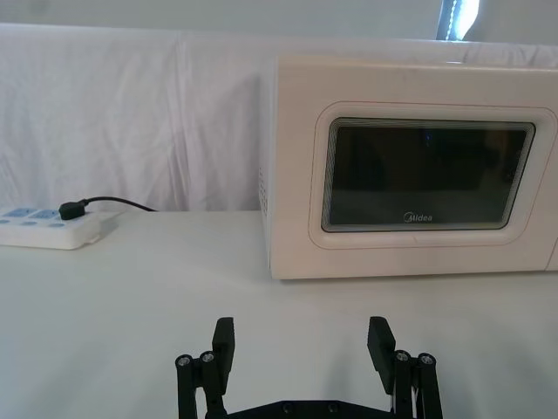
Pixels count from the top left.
* **closer: the spot at (472, 309) or the spot at (31, 129):** the spot at (472, 309)
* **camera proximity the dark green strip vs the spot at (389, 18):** can't see any dark green strip
* **3D dist the spot at (488, 104) to the spot at (528, 38):** 751 millimeters
